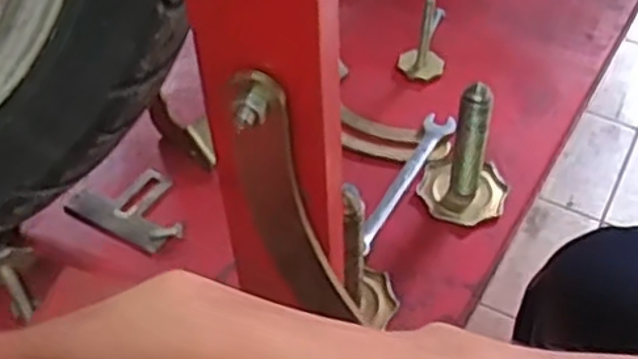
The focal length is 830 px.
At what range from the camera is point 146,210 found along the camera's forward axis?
1.736 ft

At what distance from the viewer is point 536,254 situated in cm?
110.0

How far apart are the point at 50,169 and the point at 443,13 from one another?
0.332 metres

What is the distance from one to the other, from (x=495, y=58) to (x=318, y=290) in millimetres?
356

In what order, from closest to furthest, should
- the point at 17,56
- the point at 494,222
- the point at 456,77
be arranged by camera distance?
the point at 17,56 → the point at 494,222 → the point at 456,77

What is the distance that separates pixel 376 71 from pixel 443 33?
2.76 inches

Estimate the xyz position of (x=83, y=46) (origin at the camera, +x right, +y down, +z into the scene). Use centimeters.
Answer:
(-11.5, -6.6, 42.5)

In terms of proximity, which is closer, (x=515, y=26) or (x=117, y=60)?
(x=117, y=60)

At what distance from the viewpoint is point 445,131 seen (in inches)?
22.03

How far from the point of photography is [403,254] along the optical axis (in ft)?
1.649

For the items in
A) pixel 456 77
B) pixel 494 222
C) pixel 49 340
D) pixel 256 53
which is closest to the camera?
pixel 49 340

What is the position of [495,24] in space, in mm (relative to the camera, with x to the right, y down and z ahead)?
(139, -122, 643)

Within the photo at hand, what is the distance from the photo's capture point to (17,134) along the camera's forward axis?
43.8cm

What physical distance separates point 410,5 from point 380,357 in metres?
0.483

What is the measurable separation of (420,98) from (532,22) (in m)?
0.134

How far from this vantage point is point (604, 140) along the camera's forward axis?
1235 millimetres

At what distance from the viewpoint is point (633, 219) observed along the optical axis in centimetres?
116.1

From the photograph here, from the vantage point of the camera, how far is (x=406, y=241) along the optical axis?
0.509 meters

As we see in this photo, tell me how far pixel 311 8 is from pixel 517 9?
47.0 centimetres

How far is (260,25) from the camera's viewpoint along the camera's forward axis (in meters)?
0.234

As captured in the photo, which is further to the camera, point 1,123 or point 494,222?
point 494,222

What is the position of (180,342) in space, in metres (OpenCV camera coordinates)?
(-0.030, 0.036, 0.189)

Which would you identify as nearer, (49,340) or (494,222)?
(49,340)
